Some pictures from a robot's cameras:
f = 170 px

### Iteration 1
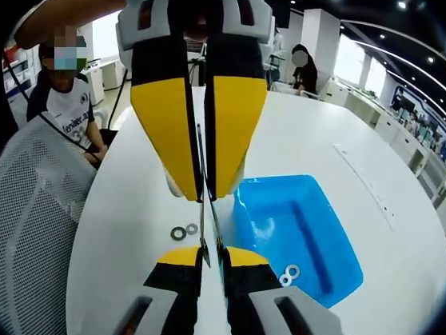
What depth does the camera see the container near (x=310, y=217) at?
210 millimeters

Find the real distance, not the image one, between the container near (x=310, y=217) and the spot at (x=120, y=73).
4614 millimeters

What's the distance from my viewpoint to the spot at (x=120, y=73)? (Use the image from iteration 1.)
3122 millimeters


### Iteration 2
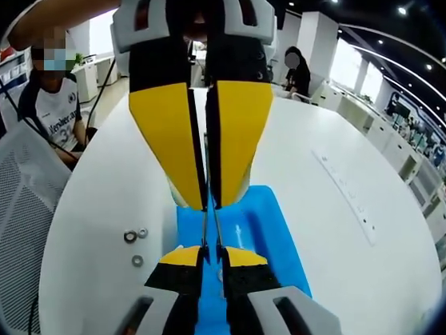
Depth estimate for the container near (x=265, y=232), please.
207 millimeters

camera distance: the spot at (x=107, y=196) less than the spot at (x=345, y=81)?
yes

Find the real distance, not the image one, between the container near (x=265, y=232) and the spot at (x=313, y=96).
2187 millimeters


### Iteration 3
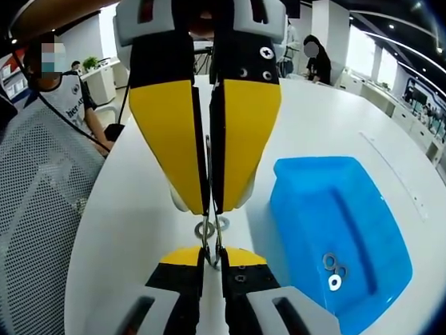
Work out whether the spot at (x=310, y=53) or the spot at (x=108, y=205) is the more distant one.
the spot at (x=310, y=53)


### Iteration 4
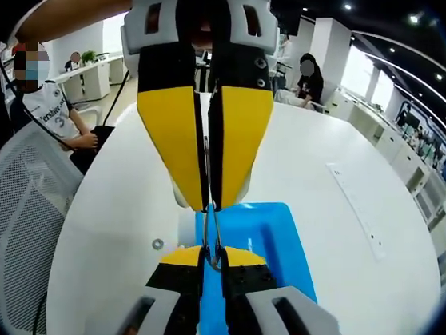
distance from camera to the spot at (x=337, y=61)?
2754 millimeters

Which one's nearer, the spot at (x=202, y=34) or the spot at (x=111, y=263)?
the spot at (x=202, y=34)

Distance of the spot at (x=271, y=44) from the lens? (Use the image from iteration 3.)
49 millimeters

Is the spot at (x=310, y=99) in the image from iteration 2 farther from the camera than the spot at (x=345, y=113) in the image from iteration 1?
yes

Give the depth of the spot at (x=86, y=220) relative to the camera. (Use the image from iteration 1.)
176 millimeters

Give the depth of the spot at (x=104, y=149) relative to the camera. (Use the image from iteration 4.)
314 millimeters

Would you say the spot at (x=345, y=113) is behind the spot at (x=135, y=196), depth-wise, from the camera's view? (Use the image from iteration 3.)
yes

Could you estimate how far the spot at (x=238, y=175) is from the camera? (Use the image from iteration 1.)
65 millimeters

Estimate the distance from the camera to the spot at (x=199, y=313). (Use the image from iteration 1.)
122 millimeters

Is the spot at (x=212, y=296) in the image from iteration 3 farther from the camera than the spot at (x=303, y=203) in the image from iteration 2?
no

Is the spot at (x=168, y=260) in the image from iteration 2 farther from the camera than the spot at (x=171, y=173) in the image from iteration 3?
yes

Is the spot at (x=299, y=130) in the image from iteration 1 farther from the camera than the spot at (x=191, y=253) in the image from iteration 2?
yes

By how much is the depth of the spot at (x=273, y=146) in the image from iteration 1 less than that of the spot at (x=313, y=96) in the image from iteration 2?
1445 millimeters

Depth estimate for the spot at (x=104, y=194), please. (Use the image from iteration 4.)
233 millimeters

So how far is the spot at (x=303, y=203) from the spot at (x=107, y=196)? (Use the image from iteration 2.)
335 millimeters

